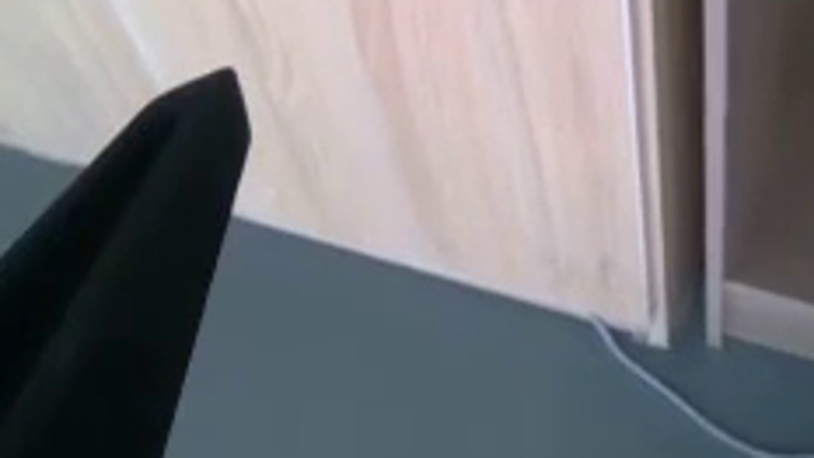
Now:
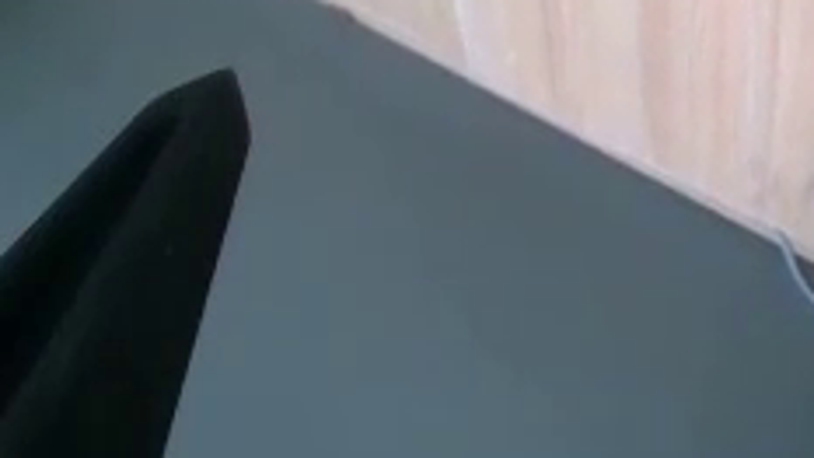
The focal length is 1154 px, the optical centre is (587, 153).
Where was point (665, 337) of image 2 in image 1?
[494, 445]
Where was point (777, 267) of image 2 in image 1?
[592, 343]
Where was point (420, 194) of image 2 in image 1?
[207, 348]
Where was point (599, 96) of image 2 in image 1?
[370, 215]
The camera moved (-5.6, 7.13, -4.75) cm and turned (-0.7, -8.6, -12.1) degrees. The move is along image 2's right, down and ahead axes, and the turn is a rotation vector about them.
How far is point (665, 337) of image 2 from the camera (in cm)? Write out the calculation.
Match in image 1: (494, 445)
Lens distortion: small
With the camera's turn undone = (494, 445) rotated by (0.7, 8.6, 12.1) degrees = (609, 421)
Disparity in y = 421 - 337 = 84 px
Pixels from centre = 421 - 153 = 268 px
Depth = (focal length * move down - pixels from centre * move ahead) / disparity = (1154 * 7.13 - 268 * (-4.75)) / 84 = (8228.02 - (-1273)) / 84 = 9501.02 / 84 = 113.1 cm
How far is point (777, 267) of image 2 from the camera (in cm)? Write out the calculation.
Match in image 1: (592, 343)
Lens distortion: small
With the camera's turn undone = (592, 343) rotated by (0.7, 8.6, 12.1) degrees = (726, 345)
Disparity in y = 345 - 267 = 78 px
Pixels from centre = 345 - 153 = 192 px
Depth = (focal length * move down - pixels from centre * move ahead) / disparity = (1154 * 7.13 - 192 * (-4.75)) / 78 = (8228.02 - (-912)) / 78 = 9140.02 / 78 = 117.2 cm
